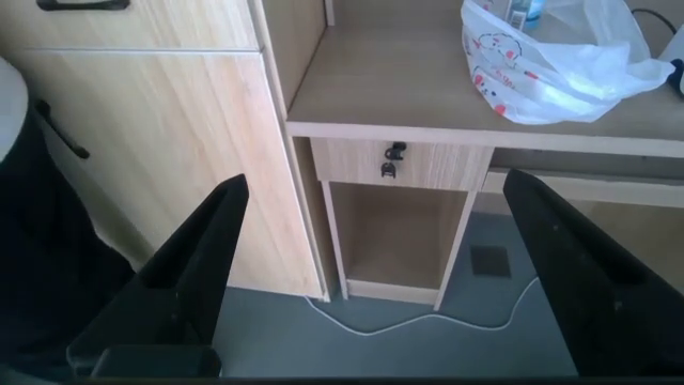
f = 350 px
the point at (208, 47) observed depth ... 43 cm
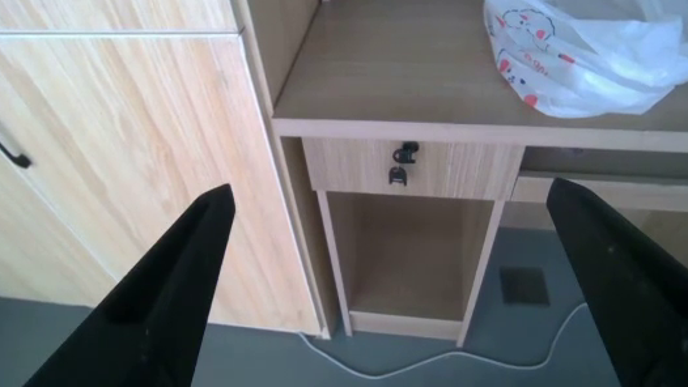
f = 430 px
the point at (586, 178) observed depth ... 54 cm
